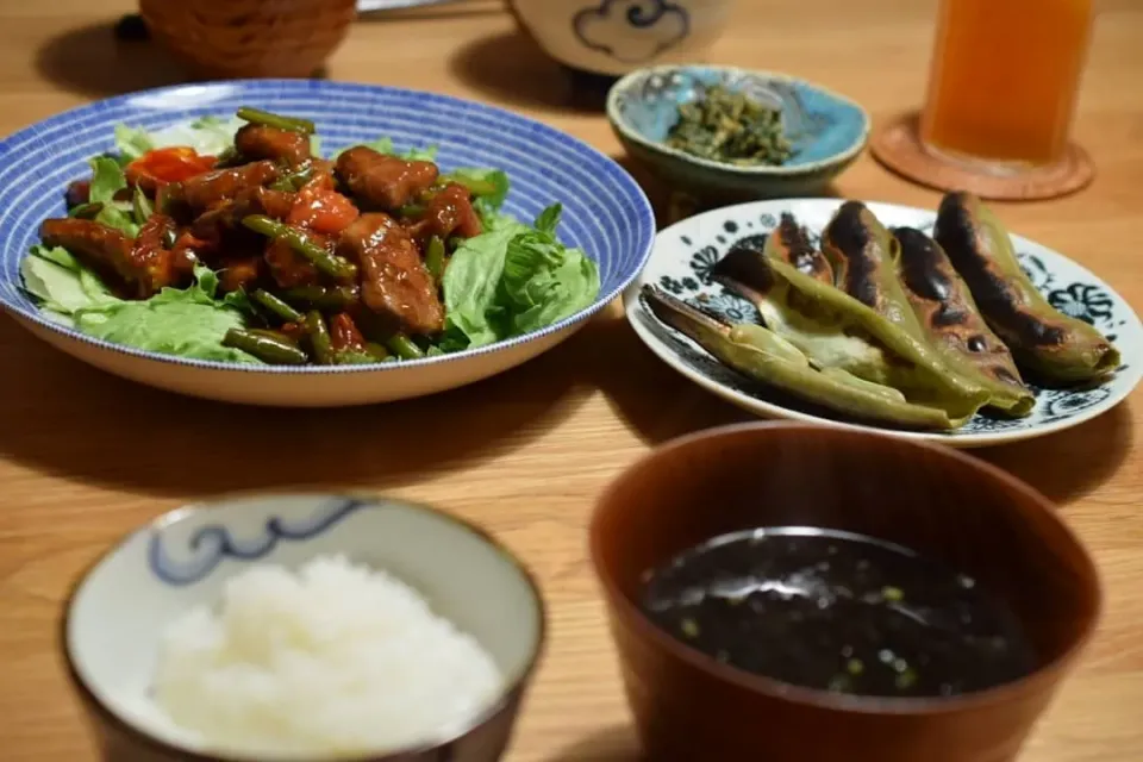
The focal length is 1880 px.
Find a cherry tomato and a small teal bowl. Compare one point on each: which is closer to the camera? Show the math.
Cherry tomato: pixel (168, 166), depth ≈ 68.2 cm
Small teal bowl: pixel (803, 123), depth ≈ 81.8 cm
Compare the depths: 68.2 < 81.8
Closer: cherry tomato
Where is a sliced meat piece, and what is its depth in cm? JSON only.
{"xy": [120, 253], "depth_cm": 63.3}
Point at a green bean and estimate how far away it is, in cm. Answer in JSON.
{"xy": [303, 247], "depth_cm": 61.5}
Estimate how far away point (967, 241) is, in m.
0.677
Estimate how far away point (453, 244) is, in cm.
66.1
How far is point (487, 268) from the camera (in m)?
0.643
